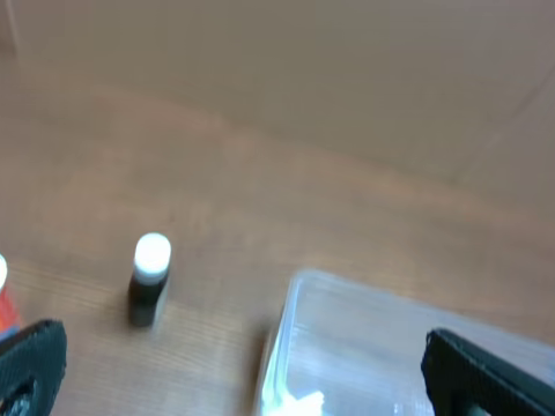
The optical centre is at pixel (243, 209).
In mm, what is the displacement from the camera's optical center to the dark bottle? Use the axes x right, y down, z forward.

[-85, 69, 332]

